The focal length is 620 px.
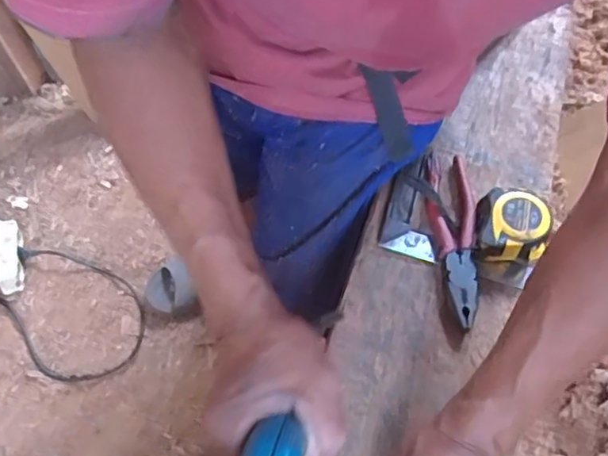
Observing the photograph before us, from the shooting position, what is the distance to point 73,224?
1.31m

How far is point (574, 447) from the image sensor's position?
0.84 metres

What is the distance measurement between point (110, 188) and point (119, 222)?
4.07 inches

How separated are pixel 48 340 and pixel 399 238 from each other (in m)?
0.83

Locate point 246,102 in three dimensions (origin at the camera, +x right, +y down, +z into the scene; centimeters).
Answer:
(-6.0, -13.1, 65.2)

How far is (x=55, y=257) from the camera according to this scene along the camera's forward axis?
49.80 inches

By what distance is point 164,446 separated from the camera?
1.08m

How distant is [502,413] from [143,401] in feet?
2.73

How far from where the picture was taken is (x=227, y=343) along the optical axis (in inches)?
15.34

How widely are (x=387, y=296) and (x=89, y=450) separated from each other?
0.73 m

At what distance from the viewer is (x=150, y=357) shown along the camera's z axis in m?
1.17

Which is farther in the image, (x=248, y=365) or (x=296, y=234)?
(x=296, y=234)

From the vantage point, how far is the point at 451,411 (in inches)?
17.98

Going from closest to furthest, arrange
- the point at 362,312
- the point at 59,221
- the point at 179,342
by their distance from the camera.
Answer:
the point at 362,312 < the point at 179,342 < the point at 59,221

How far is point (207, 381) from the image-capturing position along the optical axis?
45.24 inches

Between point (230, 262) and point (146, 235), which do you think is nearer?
point (230, 262)

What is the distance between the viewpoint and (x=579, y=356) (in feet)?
1.36

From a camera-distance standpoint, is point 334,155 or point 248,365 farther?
point 334,155

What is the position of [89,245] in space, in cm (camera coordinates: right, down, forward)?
(-44.8, 3.7, 128.5)

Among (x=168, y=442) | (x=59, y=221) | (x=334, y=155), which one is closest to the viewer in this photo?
(x=334, y=155)

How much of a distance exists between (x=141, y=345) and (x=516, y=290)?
2.654 feet

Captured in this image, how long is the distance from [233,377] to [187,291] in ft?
2.83

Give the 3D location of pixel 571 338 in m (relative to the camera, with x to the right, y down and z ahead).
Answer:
(0.177, 0.073, 0.408)
